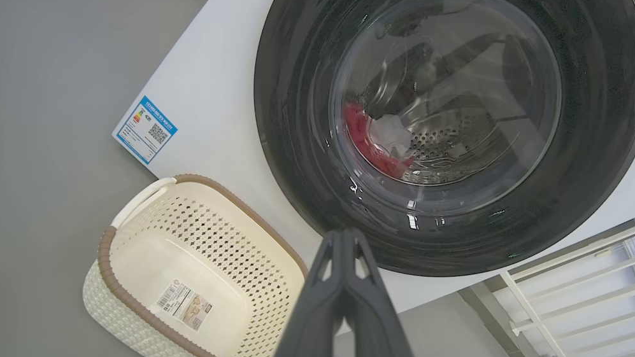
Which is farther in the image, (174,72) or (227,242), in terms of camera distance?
(227,242)

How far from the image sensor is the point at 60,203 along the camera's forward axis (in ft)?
1.474

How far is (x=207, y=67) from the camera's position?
421mm

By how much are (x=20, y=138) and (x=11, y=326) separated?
0.250 metres

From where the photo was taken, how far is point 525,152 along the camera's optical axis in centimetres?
37.5

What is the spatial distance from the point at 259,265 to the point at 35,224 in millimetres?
303

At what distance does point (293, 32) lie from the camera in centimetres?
34.3

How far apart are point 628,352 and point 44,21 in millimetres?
2062

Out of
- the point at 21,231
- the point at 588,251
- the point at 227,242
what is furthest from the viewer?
the point at 588,251

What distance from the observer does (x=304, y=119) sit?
40.1 cm

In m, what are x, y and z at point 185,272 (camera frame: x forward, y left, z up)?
(0.526, 0.214, -0.154)

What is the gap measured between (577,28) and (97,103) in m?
0.702

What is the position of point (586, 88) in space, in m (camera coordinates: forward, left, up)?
(0.301, -0.291, 0.098)

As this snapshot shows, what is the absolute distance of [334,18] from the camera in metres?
0.337

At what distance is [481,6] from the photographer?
0.321 metres

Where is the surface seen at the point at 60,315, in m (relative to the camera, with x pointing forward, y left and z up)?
(0.386, 0.304, -0.163)

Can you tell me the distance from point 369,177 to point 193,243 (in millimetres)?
316

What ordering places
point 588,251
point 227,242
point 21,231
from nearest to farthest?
point 21,231 < point 227,242 < point 588,251

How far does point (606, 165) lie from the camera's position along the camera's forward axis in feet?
1.050

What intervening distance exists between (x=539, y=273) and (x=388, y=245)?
1002 mm

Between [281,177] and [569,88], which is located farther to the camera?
[281,177]

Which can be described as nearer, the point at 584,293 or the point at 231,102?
the point at 231,102

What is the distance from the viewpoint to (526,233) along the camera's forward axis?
388mm
